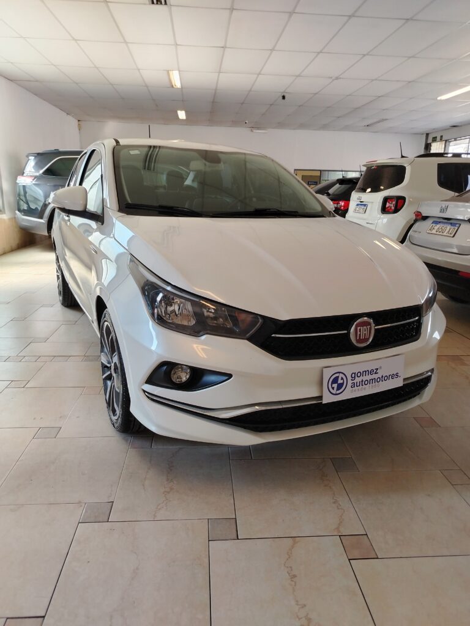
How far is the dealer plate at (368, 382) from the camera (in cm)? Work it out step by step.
Endpoints: (322, 386), (403, 372)
Real size ≈ 31.8 cm
Size in pixels = √((403 − 322)² + (386 − 372)²) = 82 px
Focal length ≈ 430 px
Depth = focal length × real size / size in pixels = 430 × 31.8 / 82 = 166.8 cm
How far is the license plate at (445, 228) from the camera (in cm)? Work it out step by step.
Endpoints: (429, 226), (458, 230)
Real size ≈ 27.3 cm
Size in pixels = √((458 − 429)² + (230 − 226)²) = 29 px
Depth = focal length × real size / size in pixels = 430 × 27.3 / 29 = 404.8 cm
